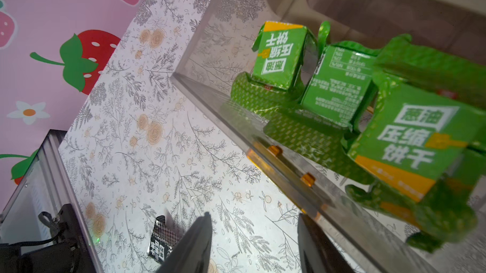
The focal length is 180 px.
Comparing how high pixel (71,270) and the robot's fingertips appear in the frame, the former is lower.
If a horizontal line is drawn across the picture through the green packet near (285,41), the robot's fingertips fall below it.
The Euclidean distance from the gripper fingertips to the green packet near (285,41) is 116 millimetres.
